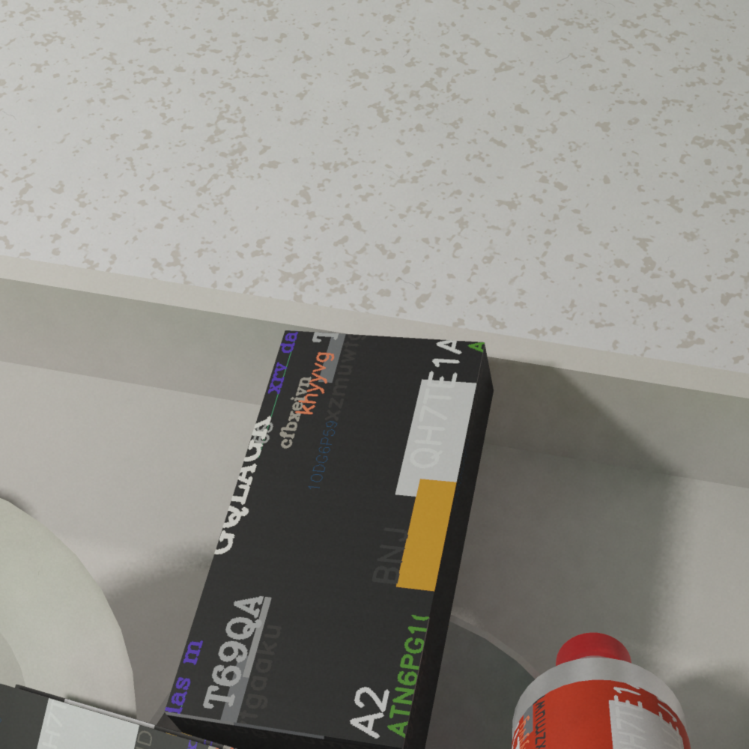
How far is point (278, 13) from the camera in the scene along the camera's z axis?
0.827 metres

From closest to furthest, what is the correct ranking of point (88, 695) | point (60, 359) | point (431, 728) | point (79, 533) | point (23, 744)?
1. point (23, 744)
2. point (88, 695)
3. point (431, 728)
4. point (79, 533)
5. point (60, 359)

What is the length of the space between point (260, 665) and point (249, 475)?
0.084m

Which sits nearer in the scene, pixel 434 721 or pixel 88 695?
pixel 88 695

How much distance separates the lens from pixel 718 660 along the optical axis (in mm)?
551

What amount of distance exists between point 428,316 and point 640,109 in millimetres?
215

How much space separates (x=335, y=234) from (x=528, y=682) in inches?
12.03

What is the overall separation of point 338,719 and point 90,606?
0.345 feet

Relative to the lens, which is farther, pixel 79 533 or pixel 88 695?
pixel 79 533

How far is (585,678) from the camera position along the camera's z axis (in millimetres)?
434

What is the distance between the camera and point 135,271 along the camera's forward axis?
2.273 ft

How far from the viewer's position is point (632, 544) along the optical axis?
58.5 centimetres

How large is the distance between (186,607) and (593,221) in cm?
32.5

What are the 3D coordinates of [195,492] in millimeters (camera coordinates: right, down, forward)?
(-88, 58, 604)

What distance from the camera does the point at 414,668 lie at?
44.6 centimetres

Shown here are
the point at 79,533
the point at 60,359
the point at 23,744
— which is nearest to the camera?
the point at 23,744

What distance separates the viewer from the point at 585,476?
60.8cm

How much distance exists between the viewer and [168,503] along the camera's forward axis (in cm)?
60.0

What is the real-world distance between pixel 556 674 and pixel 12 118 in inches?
20.16

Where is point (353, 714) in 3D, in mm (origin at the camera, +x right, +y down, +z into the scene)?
(-7, 122, 439)

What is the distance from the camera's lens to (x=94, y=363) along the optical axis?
63.5 centimetres

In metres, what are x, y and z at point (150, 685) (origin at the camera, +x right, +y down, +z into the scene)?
(-0.099, 0.138, 0.545)

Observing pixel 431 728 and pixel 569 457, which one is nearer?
pixel 431 728
